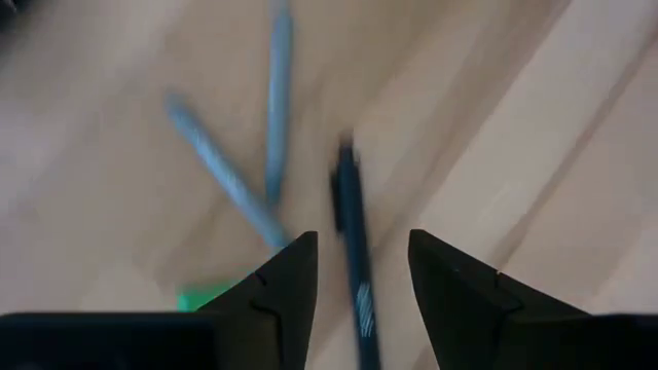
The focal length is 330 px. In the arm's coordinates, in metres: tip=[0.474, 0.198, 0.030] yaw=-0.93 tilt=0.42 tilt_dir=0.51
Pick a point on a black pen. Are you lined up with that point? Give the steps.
Black pen: at (354, 261)
Spot straight below the gripper: (351, 234)
Gap right in the image: about 0.002 m
Gap up in the image: about -0.011 m
Image right, in the arm's axes = (cos(yaw), sin(yaw)) = (cos(-0.93), sin(-0.93)) = (0.598, -0.802)
Image up, in the arm's axes = (-sin(yaw), cos(yaw)) = (0.802, 0.598)
Move = gap right * image right + gap up * image up = 0.002 * (0.598, -0.802) + (-0.011) * (0.802, 0.598) = (-0.008, -0.008) m
New position = tip + move = (0.474, 0.198) + (-0.008, -0.008) = (0.466, 0.190) m
Distance to move = sqrt((-0.008)^2 + (-0.008)^2) = 0.011 m
Lined up (within 0.02 m)? 0.011 < 0.02, so yes
